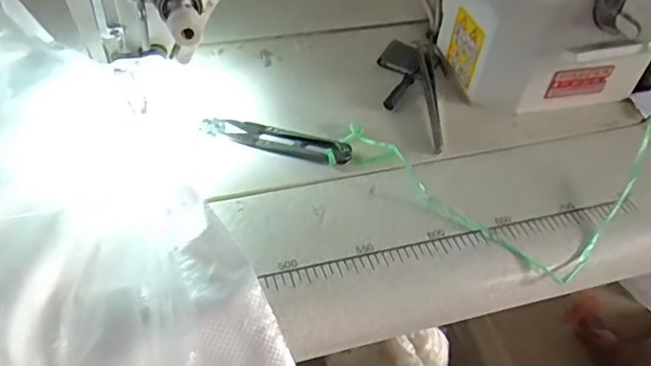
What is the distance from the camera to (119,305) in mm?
317

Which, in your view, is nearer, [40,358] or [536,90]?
[40,358]

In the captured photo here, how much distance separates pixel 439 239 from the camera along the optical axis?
37.3 cm

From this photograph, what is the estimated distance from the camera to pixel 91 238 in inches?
13.62

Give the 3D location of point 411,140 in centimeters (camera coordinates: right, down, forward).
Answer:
(6.5, -3.2, 43.8)

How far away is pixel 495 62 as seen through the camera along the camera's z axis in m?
0.43

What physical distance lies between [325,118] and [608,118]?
225 millimetres

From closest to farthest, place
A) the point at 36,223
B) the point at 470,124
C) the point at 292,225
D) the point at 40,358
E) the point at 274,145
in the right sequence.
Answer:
the point at 40,358 → the point at 36,223 → the point at 292,225 → the point at 274,145 → the point at 470,124

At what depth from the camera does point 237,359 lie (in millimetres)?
320

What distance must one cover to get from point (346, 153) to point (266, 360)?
6.08 inches

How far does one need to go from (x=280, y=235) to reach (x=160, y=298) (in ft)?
0.28

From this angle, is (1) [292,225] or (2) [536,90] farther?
(2) [536,90]

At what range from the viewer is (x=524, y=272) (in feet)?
1.22

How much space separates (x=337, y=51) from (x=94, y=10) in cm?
22.2

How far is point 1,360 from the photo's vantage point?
0.28 meters

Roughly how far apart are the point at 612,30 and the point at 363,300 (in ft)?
0.82

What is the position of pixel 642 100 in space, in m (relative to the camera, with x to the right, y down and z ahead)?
(0.257, -0.067, 0.470)

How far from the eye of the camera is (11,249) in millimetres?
311

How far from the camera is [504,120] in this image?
454 millimetres

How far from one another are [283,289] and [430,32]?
29.5cm

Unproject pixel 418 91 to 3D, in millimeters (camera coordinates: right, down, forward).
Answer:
(75, -74, 466)

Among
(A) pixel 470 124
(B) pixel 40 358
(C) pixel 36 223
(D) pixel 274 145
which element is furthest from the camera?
(A) pixel 470 124

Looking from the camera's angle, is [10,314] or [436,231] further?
[436,231]
